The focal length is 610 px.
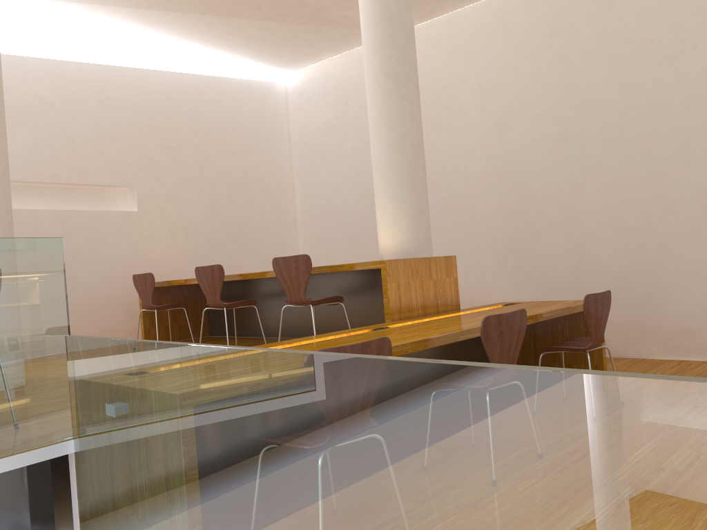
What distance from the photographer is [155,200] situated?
262 inches

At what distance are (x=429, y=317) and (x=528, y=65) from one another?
3.15 m

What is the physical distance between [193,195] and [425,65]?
296 centimetres

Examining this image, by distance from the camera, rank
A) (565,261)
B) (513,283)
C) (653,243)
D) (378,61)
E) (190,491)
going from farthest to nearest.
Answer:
(513,283) > (565,261) > (653,243) > (378,61) > (190,491)

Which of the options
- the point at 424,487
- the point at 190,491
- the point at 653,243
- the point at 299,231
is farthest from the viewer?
the point at 299,231

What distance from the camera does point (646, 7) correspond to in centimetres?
502

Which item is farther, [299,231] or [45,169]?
[299,231]

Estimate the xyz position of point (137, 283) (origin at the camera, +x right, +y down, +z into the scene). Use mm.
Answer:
(-1959, 172, 5560)

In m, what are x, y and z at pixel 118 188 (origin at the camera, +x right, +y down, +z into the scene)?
(-2.51, -0.81, 6.54)

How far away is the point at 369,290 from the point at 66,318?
9.13ft

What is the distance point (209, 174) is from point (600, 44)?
171 inches

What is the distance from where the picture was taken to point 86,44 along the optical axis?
6345 millimetres

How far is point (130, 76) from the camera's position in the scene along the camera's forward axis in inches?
257

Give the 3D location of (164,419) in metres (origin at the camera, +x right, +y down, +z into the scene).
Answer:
(-0.53, 0.43, 1.71)

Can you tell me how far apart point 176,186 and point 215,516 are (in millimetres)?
5775

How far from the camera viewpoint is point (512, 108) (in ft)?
19.3

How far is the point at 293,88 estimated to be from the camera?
8.03 meters

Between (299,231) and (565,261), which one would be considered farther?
(299,231)

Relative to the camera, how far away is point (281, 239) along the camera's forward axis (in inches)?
311

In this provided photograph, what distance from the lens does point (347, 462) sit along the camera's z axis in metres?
1.14

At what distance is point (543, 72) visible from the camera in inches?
223

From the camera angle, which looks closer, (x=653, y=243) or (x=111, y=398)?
(x=111, y=398)

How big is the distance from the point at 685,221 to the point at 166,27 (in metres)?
5.23
